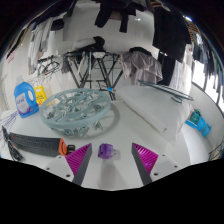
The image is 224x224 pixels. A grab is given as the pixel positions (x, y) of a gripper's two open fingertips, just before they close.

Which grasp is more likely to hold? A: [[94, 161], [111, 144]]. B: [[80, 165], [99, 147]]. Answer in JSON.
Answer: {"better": "A", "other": "slips"}

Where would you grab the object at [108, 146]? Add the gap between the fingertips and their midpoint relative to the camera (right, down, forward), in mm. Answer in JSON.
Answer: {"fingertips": [[97, 161], [114, 149]], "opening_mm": 58, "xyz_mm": [-14, 109, 201]}

